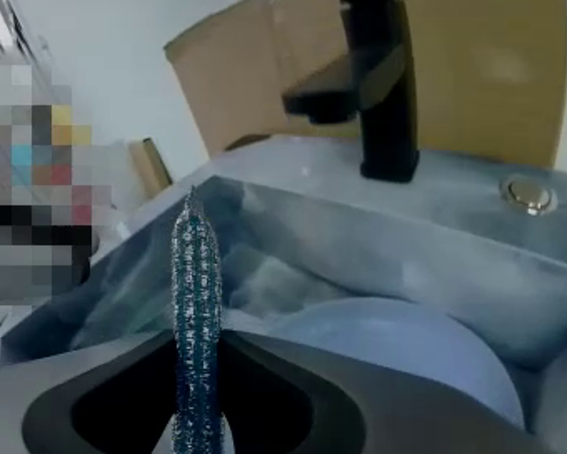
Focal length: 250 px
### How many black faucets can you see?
One

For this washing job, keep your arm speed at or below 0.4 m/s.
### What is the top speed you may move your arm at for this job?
0.4 m/s

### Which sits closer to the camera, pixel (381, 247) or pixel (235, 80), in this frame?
Pixel (381, 247) is closest.

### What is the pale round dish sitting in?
A grey marbled sink

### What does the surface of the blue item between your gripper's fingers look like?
It has glittery silver flecks in lengthwise bands.

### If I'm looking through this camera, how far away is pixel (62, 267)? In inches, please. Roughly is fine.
Looks like 4 in.

